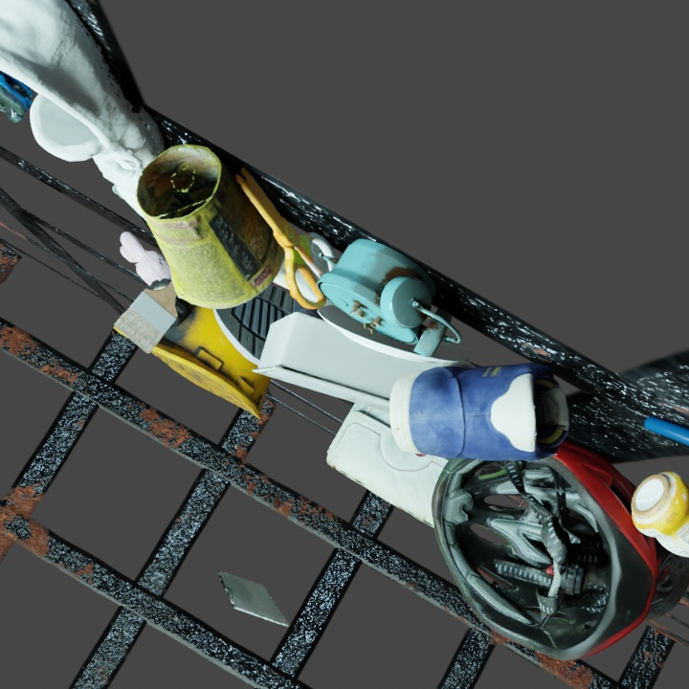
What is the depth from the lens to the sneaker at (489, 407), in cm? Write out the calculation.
Edge pixels: (389, 415), (568, 411)
Physical size across the line of sight ~ 15.2 cm
Size in pixels = sqrt((568 - 389)**2 + (415 - 411)**2) = 179 px
Focal length ~ 880 px
Depth = focal length * physical size / size in pixels = 880 * 15.2 / 179 = 74.7 cm
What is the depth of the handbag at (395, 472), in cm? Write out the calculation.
Edge pixels: (327, 451), (432, 518)
Physical size across the line of sight ~ 17.6 cm
Size in pixels = sqrt((432 - 327)**2 + (518 - 451)**2) = 125 px
Depth = focal length * physical size / size in pixels = 880 * 17.6 / 125 = 123.9 cm
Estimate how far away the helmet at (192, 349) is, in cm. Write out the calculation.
Edge pixels: (132, 302), (266, 391)
Physical size across the line of sight ~ 22.6 cm
Size in pixels = sqrt((266 - 132)**2 + (391 - 302)**2) = 161 px
Depth = focal length * physical size / size in pixels = 880 * 22.6 / 161 = 123.5 cm
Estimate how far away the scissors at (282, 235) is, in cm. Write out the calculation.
Edge pixels: (244, 169), (309, 309)
Physical size across the line of sight ~ 12.0 cm
Size in pixels = sqrt((309 - 244)**2 + (309 - 169)**2) = 154 px
Depth = focal length * physical size / size in pixels = 880 * 12.0 / 154 = 68.6 cm
